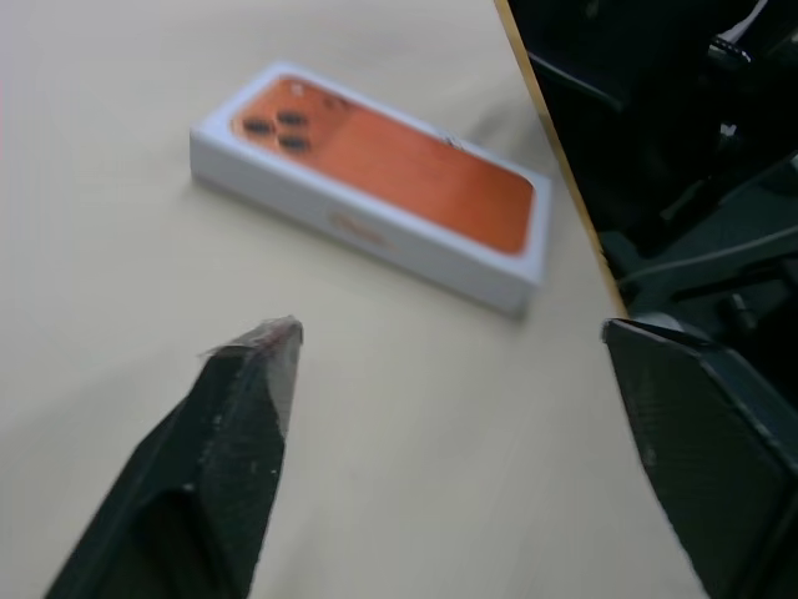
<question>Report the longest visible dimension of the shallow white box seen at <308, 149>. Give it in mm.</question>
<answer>I'd say 160 mm.</answer>
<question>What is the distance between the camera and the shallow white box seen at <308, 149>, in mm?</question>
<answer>Roughly 214 mm.</answer>
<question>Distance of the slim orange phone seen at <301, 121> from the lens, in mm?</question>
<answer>Looks like 225 mm.</answer>
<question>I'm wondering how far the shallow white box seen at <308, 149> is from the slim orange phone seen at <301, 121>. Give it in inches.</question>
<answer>Close to 0.8 in.</answer>
